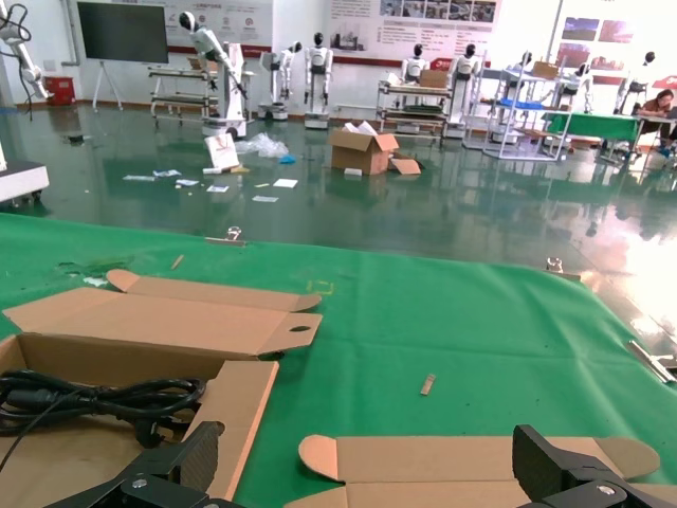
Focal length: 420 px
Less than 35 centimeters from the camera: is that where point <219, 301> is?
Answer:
no
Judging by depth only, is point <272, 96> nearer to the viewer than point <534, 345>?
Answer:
no
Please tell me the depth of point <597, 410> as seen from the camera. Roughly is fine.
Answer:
43 centimeters
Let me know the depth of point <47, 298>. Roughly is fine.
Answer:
49 centimeters
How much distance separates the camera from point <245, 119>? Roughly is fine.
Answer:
540 centimeters
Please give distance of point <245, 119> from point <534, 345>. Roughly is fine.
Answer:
545 centimeters
